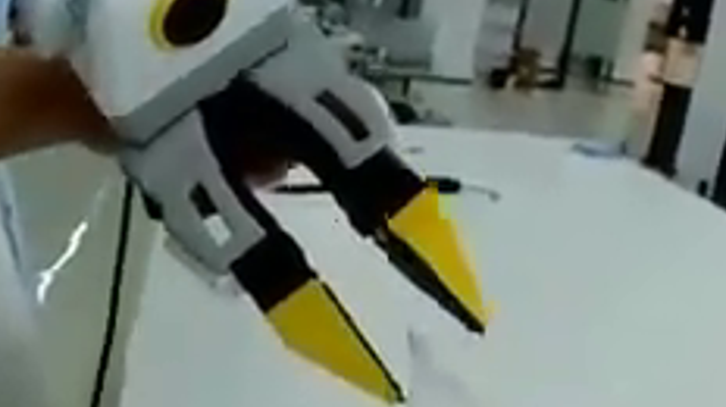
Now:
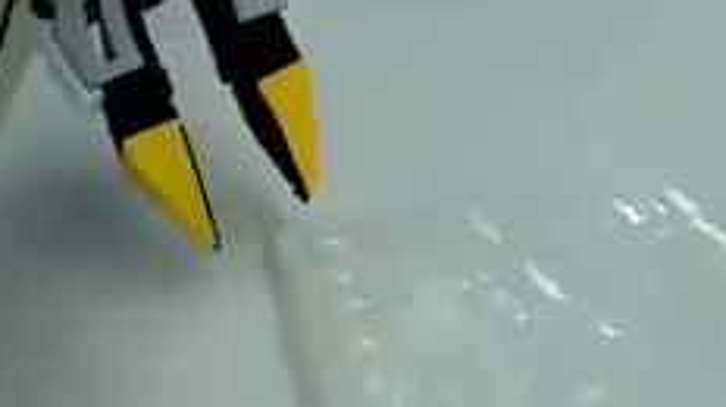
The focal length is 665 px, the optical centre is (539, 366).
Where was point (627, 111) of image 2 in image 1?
out of view
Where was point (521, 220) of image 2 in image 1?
out of view
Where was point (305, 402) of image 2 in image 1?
out of view
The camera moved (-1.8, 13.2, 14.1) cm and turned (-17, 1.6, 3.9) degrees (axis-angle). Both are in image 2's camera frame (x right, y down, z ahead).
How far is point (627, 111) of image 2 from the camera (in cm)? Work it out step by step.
Match in image 1: out of view, so can't triangulate
Depth ~ 36.1 cm
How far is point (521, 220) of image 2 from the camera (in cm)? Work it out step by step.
Match in image 1: out of view, so can't triangulate
Depth ~ 26.9 cm
